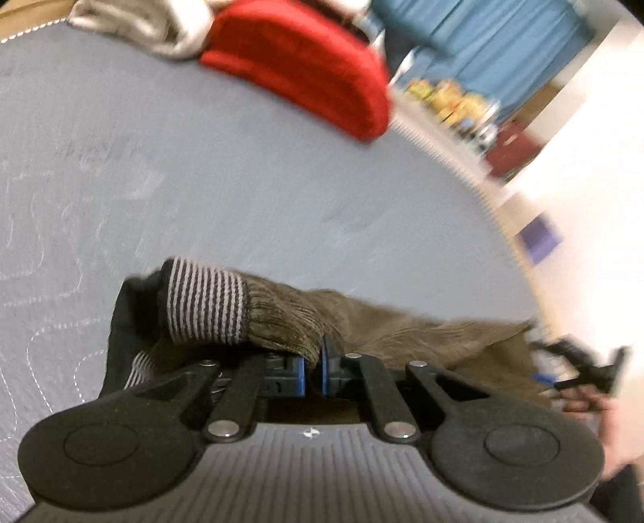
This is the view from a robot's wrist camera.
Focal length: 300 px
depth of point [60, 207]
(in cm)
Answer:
25.0 cm
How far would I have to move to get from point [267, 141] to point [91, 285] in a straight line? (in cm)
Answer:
47.0 cm
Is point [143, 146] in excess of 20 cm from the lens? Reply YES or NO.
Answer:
YES
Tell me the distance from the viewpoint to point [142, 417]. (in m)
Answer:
0.057 m
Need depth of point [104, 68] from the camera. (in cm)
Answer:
43.8 cm
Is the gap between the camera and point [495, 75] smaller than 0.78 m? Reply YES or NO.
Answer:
NO
